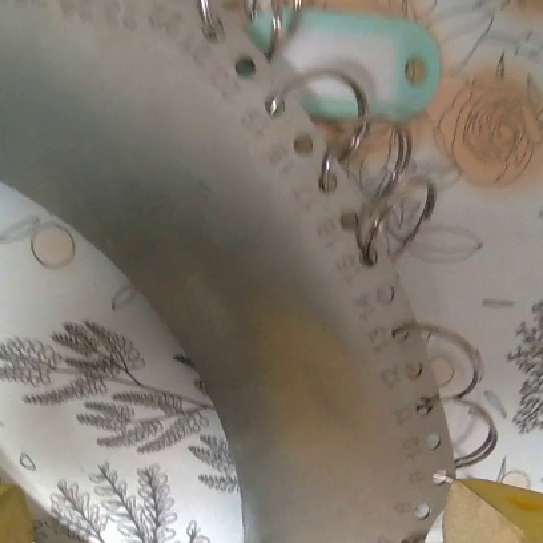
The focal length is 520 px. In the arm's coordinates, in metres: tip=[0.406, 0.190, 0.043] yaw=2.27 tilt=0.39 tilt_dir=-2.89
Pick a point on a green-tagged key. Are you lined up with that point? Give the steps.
Green-tagged key: pixel (391, 55)
Going straight down, the gripper lands at: (213, 446)
Gap right in the picture ~ 0.043 m
Gap up in the picture ~ 0.092 m
Picture right, in the arm's axes = (cos(yaw), sin(yaw)) = (cos(2.27), sin(2.27)) = (-0.644, 0.765)
Picture up, in the arm's axes = (-sin(yaw), cos(yaw)) = (-0.765, -0.644)
Move = gap right * picture right + gap up * picture up = 0.043 * (-0.644, 0.765) + 0.092 * (-0.765, -0.644) = (-0.098, -0.026) m
Goal = tip + move = (0.406, 0.190) + (-0.098, -0.026) = (0.308, 0.164) m
Distance to move = sqrt((-0.098)**2 + (-0.026)**2) = 0.101 m
Lined up (within 0.02 m)? 0.101 >= 0.02, so no
